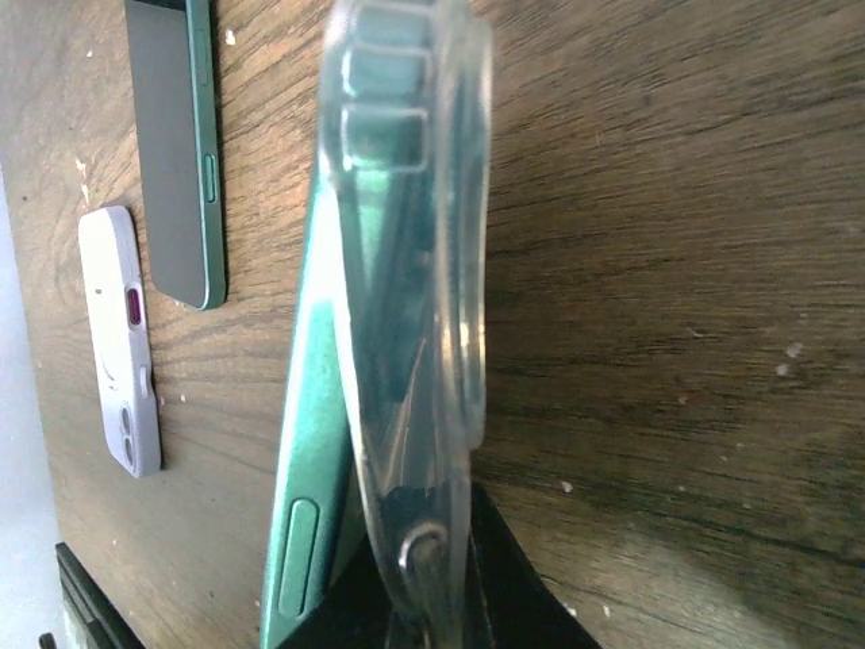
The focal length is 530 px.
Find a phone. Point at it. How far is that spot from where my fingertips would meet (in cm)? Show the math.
Where the fingertips would meet: pixel (438, 515), depth ≈ 9.5 cm
Phone: pixel (106, 230), depth ≈ 28.0 cm
Ahead = object depth − fingertip depth = 28.0 − 9.5 = 18.5 cm
Right of the fingertips ≈ -17.5 cm
Down from the fingertips ≈ -8.5 cm
Straight-line distance = √(ahead² + right² + down²) = √(18.5² + (-17.5)² + (-8.5)²) = 26.8 cm
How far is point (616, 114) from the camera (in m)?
0.09
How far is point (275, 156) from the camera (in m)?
0.17
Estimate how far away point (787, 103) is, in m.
0.07
